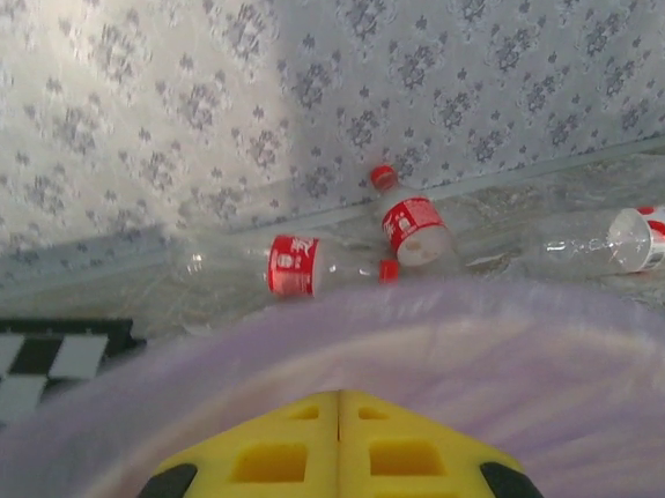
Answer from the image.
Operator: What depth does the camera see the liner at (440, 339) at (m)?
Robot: Roughly 0.117 meters
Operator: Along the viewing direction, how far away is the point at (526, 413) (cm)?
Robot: Roughly 13.3 centimeters
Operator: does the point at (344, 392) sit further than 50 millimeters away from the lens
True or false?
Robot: True
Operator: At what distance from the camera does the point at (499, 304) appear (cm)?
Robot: Roughly 11.6 centimeters
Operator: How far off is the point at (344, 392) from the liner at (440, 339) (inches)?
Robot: Roughly 1.5 inches
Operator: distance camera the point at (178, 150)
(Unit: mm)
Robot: Roughly 474 millimeters
